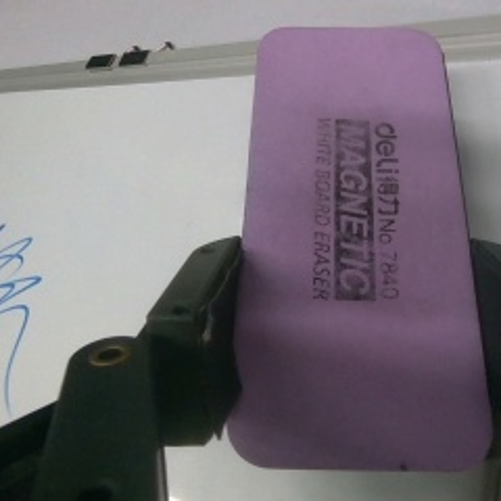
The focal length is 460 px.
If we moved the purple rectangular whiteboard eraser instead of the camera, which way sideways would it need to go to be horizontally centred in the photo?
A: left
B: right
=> A: left
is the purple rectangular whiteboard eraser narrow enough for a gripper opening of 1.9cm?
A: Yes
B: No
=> B: No
